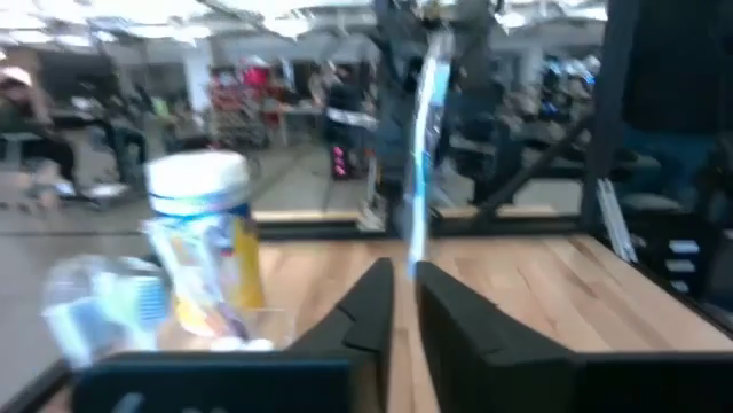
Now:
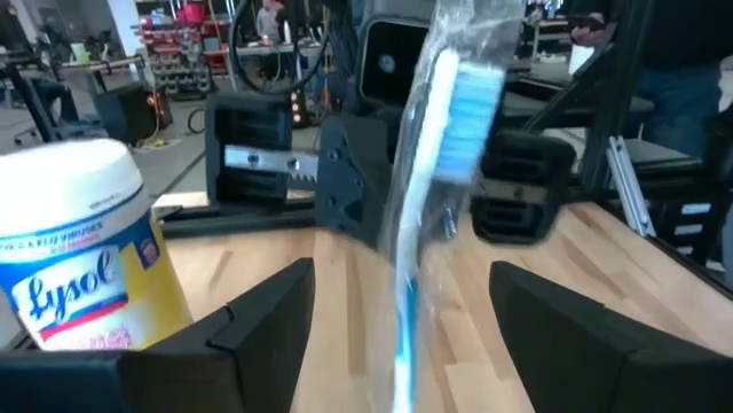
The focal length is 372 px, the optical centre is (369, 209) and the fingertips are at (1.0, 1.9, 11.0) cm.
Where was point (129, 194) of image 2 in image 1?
[243, 185]
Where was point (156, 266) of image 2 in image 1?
[250, 238]
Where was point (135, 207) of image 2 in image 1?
[245, 193]
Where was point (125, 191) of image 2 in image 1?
[241, 181]
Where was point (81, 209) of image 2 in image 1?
[220, 186]
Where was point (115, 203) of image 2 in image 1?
[235, 189]
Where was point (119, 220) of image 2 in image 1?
[237, 199]
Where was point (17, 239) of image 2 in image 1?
[182, 199]
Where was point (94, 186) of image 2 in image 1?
[227, 175]
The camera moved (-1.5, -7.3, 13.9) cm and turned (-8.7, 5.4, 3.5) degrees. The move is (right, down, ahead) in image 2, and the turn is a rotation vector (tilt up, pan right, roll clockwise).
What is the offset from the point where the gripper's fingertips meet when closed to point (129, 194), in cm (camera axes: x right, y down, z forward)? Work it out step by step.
In image 1: (243, 185)
Lens distortion: small
Without the rotation = (243, 185) rotated by (8.7, -5.4, -3.5) degrees = (196, 135)
Shift in x = 196 - 129 = 67 px
Pixels from centre = 196 - 369 = -173 px
Depth = (focal length · move right - pixels from centre · move ahead) / shift = (372 · (-1.5) - (-173) · 13.9) / 67 = (-558 - (-2404.7)) / 67 = 1846.7 / 67 = 27.6 cm
Right of the camera ≈ -18.0 cm
Down from the camera ≈ -1.2 cm
From the fingertips = (right, down, depth) - fingertips = (-18.0, -1.2, 27.6) - (1.0, 1.9, 11.0) = (-19.0, -3.1, 16.6) cm
Is that point where the fingertips would close? no
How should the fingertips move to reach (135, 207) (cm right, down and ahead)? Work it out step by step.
In image 1: (245, 193)
Lens distortion: small
Without the rotation = (245, 193) rotated by (8.7, -5.4, -3.5) degrees = (199, 143)
Shift in x = 199 - 135 = 64 px
Pixels from centre = 199 - 369 = -170 px
Depth = (focal length · move right - pixels from centre · move ahead) / shift = (372 · (-1.5) - (-170) · 13.9) / 64 = (-558 - (-2363)) / 64 = 1805 / 64 = 28.2 cm
Right of the camera ≈ -18.0 cm
Down from the camera ≈ -0.2 cm
From the fingertips = (right, down, depth) - fingertips = (-18.0, -0.2, 28.2) - (1.0, 1.9, 11.0) = (-19.0, -2.1, 17.2) cm
Is that point where the fingertips would close? no
